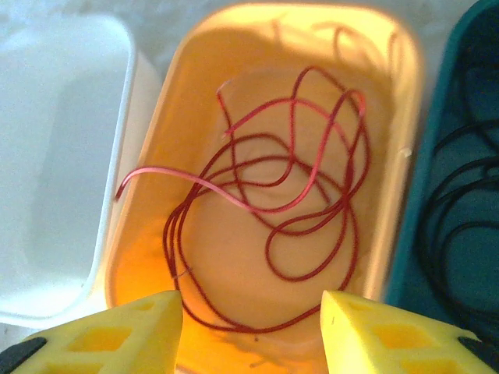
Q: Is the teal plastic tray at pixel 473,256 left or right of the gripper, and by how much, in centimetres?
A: 14.6 cm right, more or less.
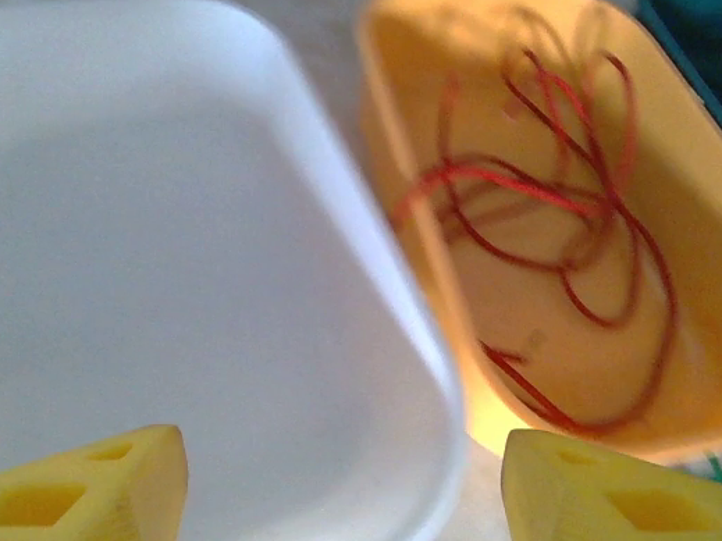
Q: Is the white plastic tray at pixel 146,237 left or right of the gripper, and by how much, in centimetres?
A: 9.0 cm left, more or less.
